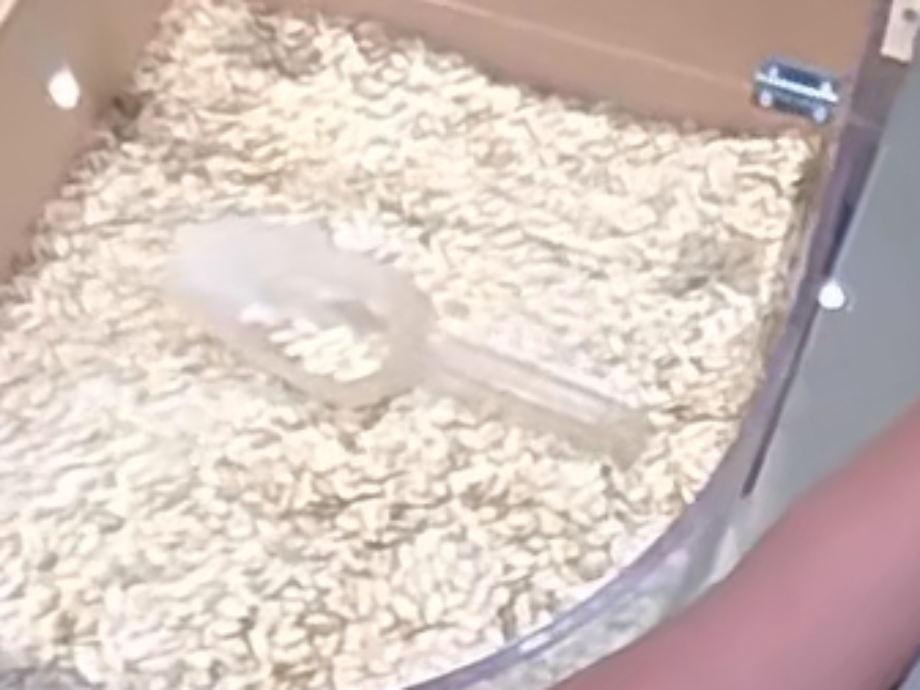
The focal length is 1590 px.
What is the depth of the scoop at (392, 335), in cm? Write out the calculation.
Edge pixels: (191, 230), (618, 464)
True span ≈ 24.2 cm
Apparent span = sqrt((618 - 191)^2 + (464 - 230)^2) = 487 px
Depth = focal length * true span / apparent span = 1590 * 24.2 / 487 = 79.0 cm
